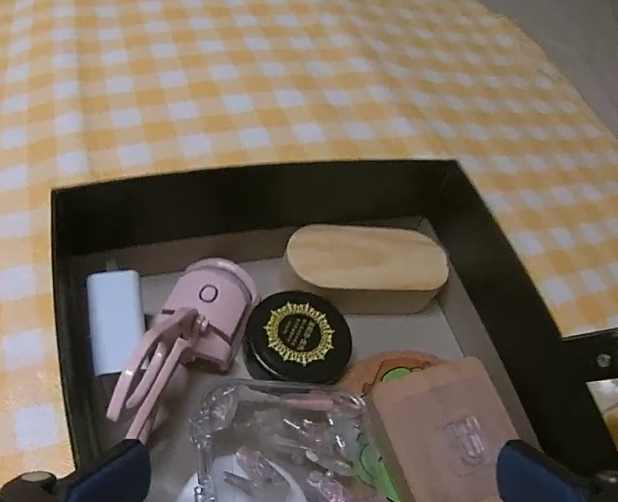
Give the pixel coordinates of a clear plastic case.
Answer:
[283, 462]

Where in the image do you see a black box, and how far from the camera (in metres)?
[494,243], 0.243 metres

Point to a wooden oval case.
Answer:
[365,259]

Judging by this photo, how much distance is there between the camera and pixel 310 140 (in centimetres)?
35.2

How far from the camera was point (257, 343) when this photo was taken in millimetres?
226

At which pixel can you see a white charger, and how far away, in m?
(112, 322), 0.198 m

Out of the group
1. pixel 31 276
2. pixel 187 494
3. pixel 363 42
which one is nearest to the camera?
pixel 187 494

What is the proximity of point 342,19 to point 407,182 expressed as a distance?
278 millimetres

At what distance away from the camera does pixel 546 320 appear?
215 mm

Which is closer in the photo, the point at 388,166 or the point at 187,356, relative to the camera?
the point at 187,356

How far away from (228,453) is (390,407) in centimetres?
7.2

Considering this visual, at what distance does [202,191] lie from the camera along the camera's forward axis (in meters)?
0.228

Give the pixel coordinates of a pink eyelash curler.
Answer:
(175, 343)

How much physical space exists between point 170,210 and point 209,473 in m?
0.114

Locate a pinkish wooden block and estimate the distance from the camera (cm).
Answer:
[448,435], 21.2 cm

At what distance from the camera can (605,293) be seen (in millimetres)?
334

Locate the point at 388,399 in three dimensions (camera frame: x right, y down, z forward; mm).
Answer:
(34, 63, 217)

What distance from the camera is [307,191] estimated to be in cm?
25.2

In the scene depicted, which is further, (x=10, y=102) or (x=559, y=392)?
(x=10, y=102)

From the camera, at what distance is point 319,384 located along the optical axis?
22.2 centimetres

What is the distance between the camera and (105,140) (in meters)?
0.314

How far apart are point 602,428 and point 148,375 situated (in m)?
0.184

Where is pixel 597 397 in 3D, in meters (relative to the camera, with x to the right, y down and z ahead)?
(0.167, 0.080, 0.265)
